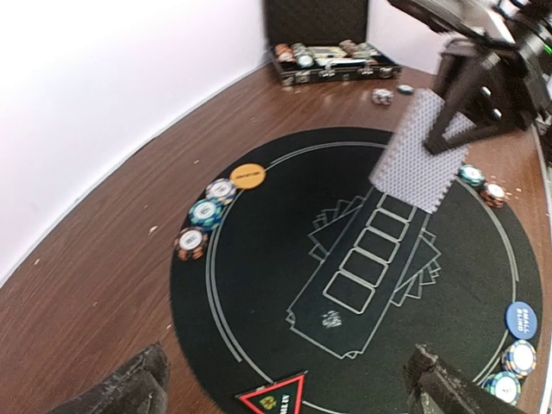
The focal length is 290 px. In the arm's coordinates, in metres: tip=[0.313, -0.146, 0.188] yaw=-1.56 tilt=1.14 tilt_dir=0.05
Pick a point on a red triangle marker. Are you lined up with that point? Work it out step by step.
Red triangle marker: at (280, 397)
Where the gripper would land if lowered vertically: (301, 401)
Offset right in the picture ≈ -0.018 m
Offset up in the picture ≈ 0.004 m
Picture right, in the arm's axes = (cos(yaw), sin(yaw)) = (cos(-1.56), sin(-1.56)) = (0.011, -1.000)
Picture up, in the arm's axes = (-sin(yaw), cos(yaw)) = (1.000, 0.011)
Move = offset right · picture right + offset up · picture up = -0.018 · (0.011, -1.000) + 0.004 · (1.000, 0.011) = (0.004, 0.018) m
Target = tip + move = (0.313, -0.146) + (0.004, 0.018) = (0.317, -0.128) m
Distance to move = √(0.004² + 0.018²) = 0.018 m
Lined up (within 0.02 m)? 0.018 < 0.02, so yes
